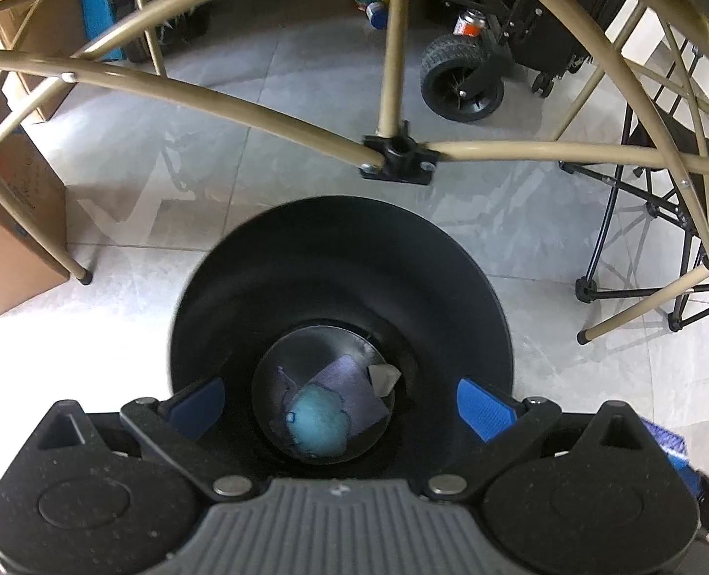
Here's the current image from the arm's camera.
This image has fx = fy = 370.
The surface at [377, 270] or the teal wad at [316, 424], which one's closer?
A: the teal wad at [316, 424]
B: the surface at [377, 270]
B
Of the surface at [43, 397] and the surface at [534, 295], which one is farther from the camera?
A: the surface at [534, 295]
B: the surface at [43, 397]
A
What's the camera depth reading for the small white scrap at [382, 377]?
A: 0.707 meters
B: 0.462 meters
B
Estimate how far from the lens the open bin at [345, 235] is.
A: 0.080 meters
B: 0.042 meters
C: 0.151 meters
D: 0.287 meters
D
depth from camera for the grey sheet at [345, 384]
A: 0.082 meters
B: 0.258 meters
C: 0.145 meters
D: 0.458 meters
D
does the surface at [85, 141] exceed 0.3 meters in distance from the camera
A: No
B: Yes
B
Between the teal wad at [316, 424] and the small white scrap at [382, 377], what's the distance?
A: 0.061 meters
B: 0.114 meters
B
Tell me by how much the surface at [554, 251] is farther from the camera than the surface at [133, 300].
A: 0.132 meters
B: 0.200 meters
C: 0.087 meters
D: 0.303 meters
A
